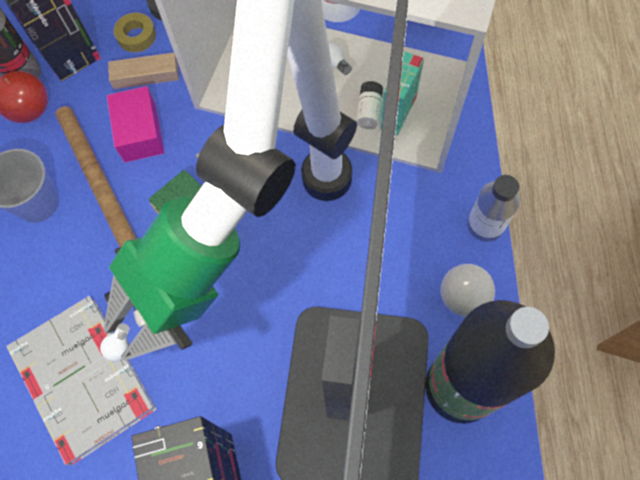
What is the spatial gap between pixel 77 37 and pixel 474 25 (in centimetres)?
59.4

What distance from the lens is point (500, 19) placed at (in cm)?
207.2

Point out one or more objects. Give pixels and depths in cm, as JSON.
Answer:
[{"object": "battery", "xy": [369, 105], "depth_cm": 90.8}, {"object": "ball", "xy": [466, 288], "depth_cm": 78.1}]

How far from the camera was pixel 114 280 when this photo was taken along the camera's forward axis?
0.61 m

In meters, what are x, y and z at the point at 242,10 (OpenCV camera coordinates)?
(-0.055, -0.163, 0.457)

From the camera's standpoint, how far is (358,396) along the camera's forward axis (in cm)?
36.1

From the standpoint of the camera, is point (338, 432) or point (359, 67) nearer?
point (338, 432)

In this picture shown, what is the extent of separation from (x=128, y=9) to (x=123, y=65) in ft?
0.42

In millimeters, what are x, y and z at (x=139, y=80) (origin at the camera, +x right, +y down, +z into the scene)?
(-271, -239, 969)

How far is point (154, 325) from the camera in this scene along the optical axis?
1.829 ft

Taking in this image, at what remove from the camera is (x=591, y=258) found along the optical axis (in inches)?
69.52

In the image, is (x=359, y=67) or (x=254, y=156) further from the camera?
(x=359, y=67)

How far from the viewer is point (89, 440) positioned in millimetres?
770

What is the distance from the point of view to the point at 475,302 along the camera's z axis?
782 millimetres

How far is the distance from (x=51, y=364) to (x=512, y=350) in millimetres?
567

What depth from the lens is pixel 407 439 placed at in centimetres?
77.1

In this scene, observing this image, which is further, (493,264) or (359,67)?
(359,67)

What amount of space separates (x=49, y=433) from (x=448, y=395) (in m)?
0.49
